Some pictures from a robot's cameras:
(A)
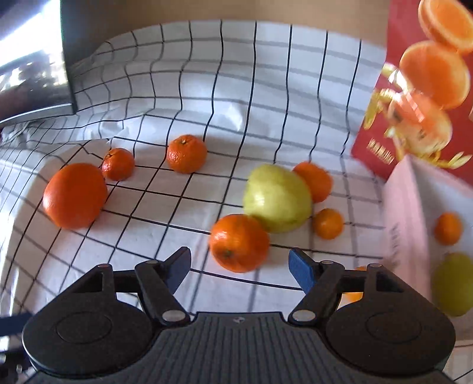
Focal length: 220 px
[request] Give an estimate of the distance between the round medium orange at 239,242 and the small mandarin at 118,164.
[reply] approximately 18.3 centimeters
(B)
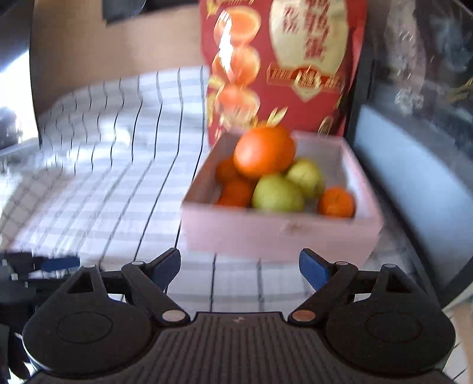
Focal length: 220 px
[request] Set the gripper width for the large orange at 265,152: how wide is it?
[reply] approximately 8.1 centimeters
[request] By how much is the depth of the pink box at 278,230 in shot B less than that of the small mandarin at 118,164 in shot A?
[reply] 3.7 centimeters
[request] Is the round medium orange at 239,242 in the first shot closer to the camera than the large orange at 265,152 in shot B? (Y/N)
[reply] Y
